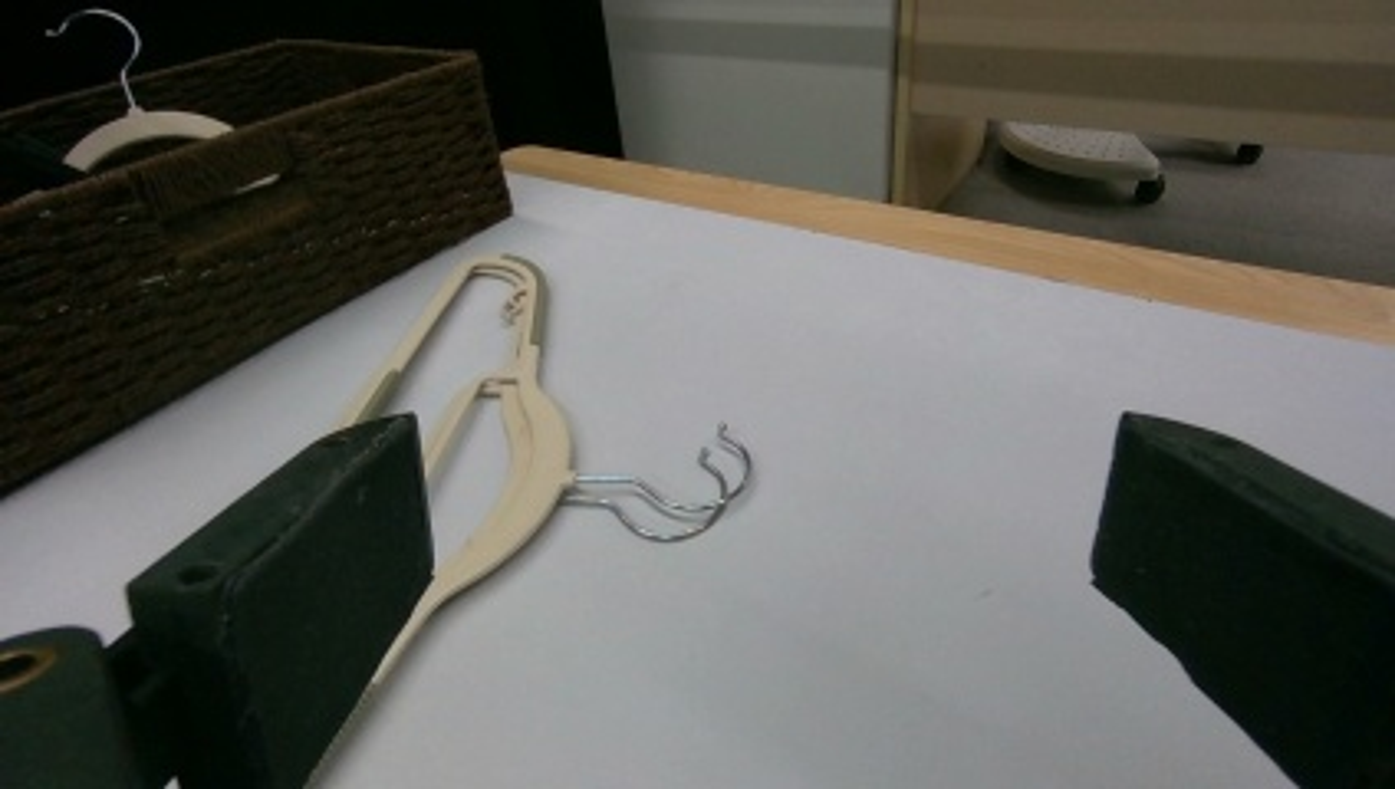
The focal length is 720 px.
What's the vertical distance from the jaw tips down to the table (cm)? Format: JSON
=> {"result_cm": 15.1}
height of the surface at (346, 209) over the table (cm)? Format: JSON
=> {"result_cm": 6.0}
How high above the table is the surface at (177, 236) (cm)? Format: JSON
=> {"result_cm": 8.5}
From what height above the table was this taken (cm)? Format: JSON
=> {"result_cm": 22.8}
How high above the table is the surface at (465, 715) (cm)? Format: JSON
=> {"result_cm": 0.0}
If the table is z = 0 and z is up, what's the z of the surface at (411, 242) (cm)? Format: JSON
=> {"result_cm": 2.0}
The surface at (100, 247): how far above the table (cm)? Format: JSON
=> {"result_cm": 9.5}
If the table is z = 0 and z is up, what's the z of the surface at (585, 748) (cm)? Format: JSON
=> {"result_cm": 0.0}
